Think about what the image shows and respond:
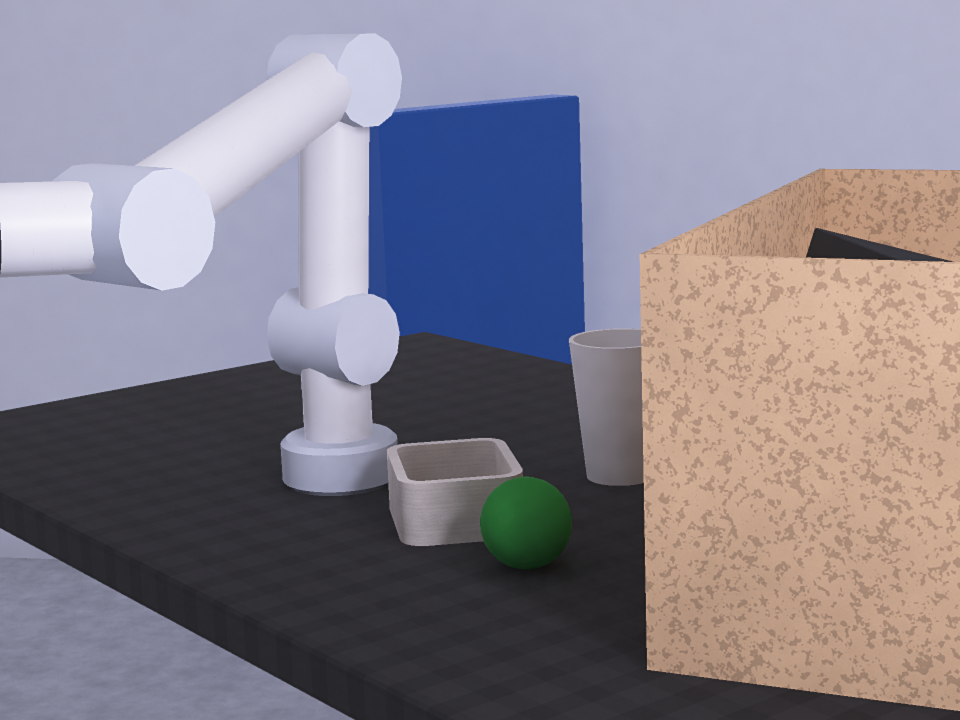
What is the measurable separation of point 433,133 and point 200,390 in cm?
157.2

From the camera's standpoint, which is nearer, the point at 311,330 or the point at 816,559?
the point at 816,559

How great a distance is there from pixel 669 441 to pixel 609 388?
1.123 ft

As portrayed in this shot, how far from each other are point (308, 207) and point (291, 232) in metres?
2.446

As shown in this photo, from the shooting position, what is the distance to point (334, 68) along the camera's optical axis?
1.189 meters

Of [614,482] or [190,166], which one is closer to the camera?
[190,166]

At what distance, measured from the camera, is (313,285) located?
1236mm

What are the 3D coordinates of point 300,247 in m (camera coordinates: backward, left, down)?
(-1.242, 0.127, -0.080)

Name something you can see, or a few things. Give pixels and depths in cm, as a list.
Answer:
- tray [445,499]: 112.6 cm

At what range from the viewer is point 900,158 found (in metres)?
3.365

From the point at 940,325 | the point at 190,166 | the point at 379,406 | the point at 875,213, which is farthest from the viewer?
the point at 379,406

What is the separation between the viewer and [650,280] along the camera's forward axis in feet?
2.854

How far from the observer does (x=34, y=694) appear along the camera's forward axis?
125.24 inches

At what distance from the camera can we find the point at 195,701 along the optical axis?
3.122 m

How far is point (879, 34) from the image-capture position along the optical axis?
10.906ft

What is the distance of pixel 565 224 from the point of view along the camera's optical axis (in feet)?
10.889

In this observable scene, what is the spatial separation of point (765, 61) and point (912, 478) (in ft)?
8.671

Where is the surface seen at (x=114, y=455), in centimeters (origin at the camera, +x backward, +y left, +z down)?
(-138.1, 28.9, 7.5)
